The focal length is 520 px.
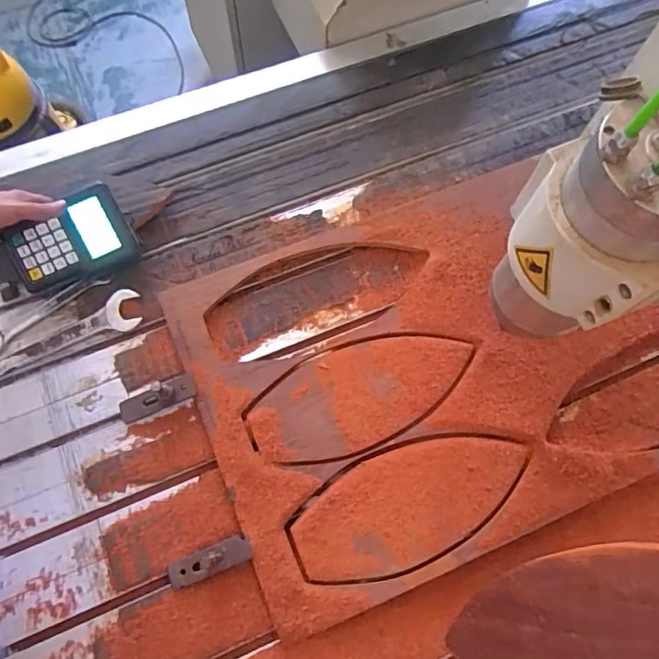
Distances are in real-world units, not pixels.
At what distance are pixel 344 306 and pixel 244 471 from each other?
25.2 cm

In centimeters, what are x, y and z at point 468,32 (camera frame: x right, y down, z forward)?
(23.2, -49.4, 88.6)

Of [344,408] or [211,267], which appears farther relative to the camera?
[211,267]

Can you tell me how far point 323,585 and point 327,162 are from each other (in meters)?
0.58

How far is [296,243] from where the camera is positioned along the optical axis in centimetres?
72.4

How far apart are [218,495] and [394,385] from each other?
0.822ft

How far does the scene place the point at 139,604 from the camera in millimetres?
567

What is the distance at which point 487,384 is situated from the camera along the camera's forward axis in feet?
2.12

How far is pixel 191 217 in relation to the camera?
0.74 metres

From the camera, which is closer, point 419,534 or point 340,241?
point 419,534

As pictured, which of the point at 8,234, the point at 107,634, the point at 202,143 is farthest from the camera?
the point at 202,143

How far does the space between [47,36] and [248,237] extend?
5.493 feet

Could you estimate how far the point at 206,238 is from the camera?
73.5 cm

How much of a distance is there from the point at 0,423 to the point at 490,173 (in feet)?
2.42

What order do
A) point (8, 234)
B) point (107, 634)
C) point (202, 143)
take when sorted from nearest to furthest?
point (107, 634)
point (8, 234)
point (202, 143)

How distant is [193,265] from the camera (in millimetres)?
715

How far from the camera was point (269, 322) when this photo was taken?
2.266 ft

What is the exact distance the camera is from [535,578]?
1.229 ft

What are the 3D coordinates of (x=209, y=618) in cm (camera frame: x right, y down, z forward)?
(-13.2, 31.9, 56.0)

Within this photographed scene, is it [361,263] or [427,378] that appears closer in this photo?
[427,378]

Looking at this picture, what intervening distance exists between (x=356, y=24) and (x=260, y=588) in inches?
33.52

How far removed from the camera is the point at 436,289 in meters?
0.69

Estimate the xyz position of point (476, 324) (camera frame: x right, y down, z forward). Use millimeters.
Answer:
(189, -6, 674)
